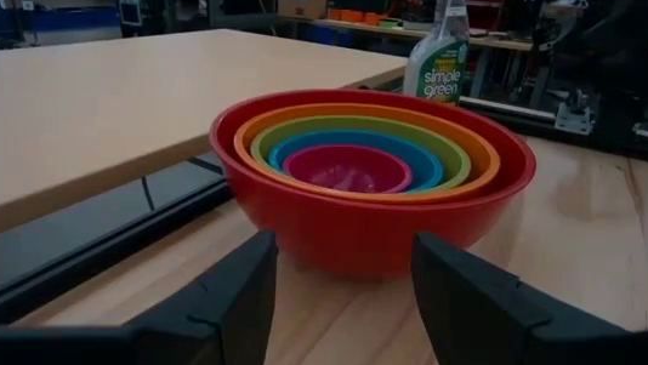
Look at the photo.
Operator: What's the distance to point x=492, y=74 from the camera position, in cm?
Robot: 370.1
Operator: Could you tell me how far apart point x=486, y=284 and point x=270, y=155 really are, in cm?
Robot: 29.5
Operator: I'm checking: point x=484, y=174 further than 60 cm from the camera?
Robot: No.
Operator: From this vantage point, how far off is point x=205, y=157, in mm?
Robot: 511
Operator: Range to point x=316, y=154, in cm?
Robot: 39.1
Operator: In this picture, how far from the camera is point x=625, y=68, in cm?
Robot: 56.7
